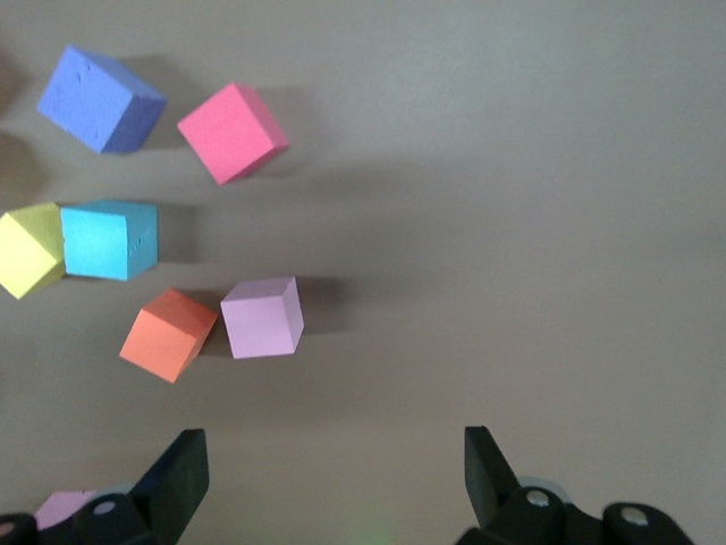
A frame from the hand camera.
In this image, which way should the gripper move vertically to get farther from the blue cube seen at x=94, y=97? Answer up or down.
down

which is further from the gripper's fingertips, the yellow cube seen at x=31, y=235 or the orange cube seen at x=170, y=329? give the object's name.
the yellow cube

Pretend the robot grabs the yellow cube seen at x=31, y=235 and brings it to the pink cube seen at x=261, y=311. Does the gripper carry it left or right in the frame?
right

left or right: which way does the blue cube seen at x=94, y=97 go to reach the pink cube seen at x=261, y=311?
right

